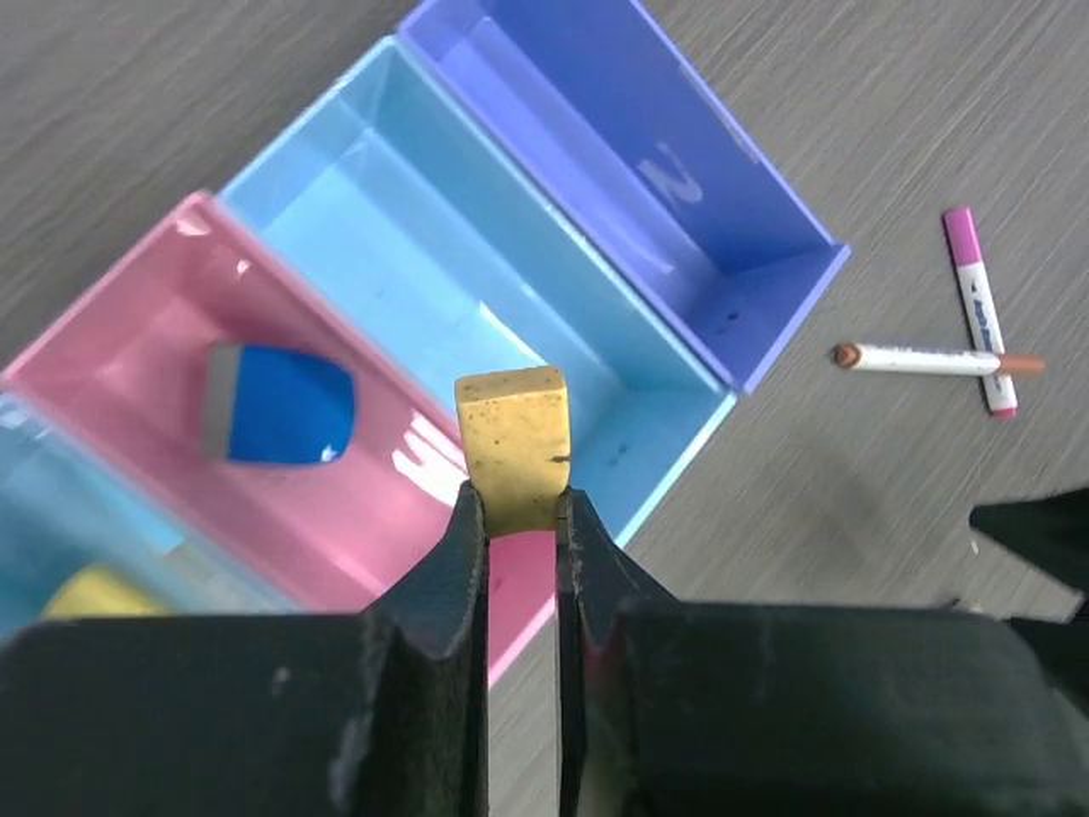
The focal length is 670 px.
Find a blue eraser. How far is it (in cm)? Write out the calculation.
Position in the image: (278, 404)
Endpoints: (205, 401), (355, 410)
Span in the image = sqrt((355 - 205)^2 + (410 - 401)^2) = 150 px
Actual span: about 5.1 cm
Distance = focal length * actual span / span in the image = 670 * 5.1 / 150 = 22.8 cm
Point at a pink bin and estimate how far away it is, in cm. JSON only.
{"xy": [334, 531], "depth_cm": 26.9}
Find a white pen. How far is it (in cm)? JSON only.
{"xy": [853, 356], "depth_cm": 34.2}
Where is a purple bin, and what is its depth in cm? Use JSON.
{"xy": [581, 85], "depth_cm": 27.8}
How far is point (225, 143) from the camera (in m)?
0.25
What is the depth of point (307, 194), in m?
0.26
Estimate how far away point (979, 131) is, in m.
0.37
